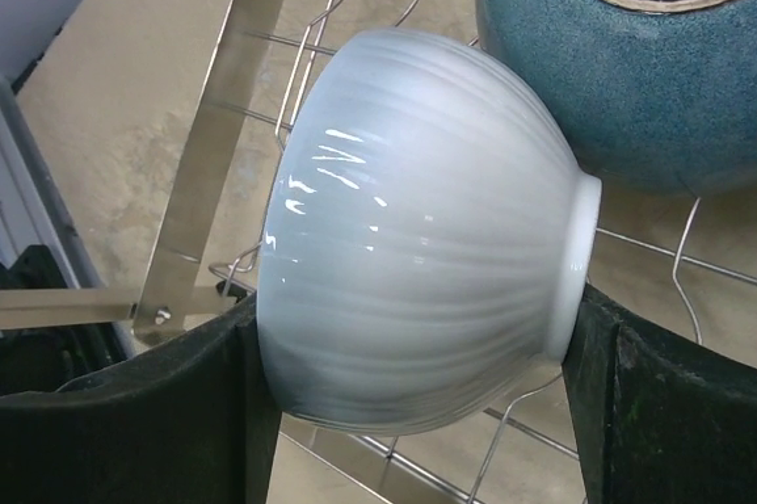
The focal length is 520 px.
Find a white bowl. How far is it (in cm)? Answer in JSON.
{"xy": [429, 225], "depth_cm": 10.1}
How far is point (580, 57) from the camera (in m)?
0.143
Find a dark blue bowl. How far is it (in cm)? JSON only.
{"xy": [710, 96], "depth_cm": 13.3}
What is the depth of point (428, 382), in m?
0.107
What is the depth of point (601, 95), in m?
0.145
